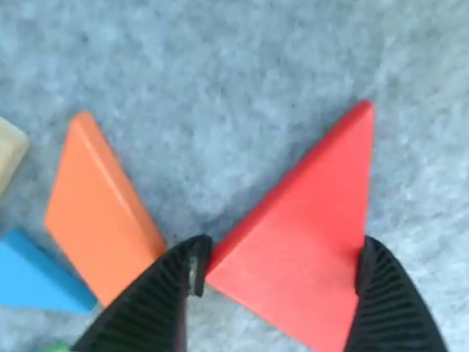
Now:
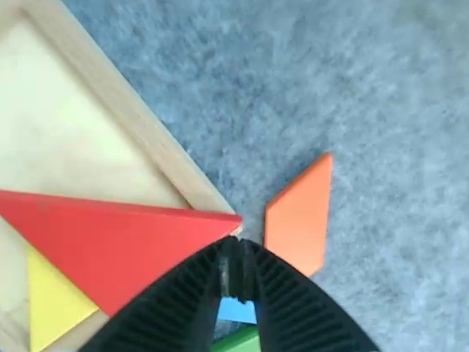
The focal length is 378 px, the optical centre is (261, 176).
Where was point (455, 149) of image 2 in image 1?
[242, 119]
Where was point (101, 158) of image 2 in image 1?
out of view
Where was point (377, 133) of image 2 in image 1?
[115, 102]
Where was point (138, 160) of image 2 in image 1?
out of view
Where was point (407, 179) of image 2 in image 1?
[181, 166]
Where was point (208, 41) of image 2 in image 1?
out of view
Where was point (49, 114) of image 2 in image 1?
out of view
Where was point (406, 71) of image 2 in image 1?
out of view
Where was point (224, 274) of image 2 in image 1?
on the gripper
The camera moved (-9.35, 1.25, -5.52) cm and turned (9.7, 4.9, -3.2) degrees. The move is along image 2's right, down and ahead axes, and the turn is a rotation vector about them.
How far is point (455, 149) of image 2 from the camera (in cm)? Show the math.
In image 1: (242, 119)
Lens distortion: small
Without the rotation = (242, 119) rotated by (-9.7, -4.9, 3.2) degrees = (211, 181)
Disparity in x = 211 - 455 = -244 px
Pixels from centre = 211 - 261 = -50 px
Depth = (focal length · move right - pixels from centre · move ahead) / disparity = (378 · (-9.35) - (-50) · (-5.52)) / (-244) = (-3534.3 - 276) / (-244) = -3810.3 / (-244) = 15.6 cm
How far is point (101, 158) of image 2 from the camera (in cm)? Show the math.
In image 1: out of view, so can't triangulate
Depth by eye ≈ 15.3 cm
